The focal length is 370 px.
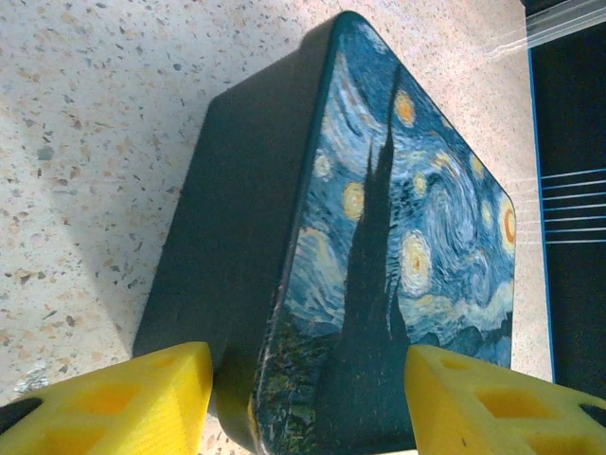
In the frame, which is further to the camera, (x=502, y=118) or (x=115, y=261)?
(x=502, y=118)

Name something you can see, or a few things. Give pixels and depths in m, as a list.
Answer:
- smooth dark box (247, 209): 0.107 m
- satin printed lid (407, 238): 0.126 m
- matt speckled counter (96, 114): 0.128 m

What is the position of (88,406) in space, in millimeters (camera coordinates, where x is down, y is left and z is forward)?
(32, 39, 66)

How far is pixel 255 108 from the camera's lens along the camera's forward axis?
125mm

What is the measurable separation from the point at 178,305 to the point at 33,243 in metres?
0.048

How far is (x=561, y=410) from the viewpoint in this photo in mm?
60

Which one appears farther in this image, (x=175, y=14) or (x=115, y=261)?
(x=175, y=14)

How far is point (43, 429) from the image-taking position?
5.6 cm

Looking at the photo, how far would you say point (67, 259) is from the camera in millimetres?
119

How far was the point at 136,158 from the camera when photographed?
0.137 m

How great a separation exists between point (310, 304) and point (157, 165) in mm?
88

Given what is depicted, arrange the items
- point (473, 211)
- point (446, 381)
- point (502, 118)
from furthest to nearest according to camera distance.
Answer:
point (502, 118) > point (473, 211) > point (446, 381)

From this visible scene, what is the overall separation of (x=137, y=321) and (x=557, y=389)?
0.414 ft

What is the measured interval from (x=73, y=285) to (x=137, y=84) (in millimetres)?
77

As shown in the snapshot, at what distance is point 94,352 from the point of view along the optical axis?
12.3cm

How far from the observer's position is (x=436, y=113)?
0.484 ft

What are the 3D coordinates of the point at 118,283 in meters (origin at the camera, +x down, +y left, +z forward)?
(0.020, 0.065, 0.130)

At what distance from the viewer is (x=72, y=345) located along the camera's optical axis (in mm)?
118
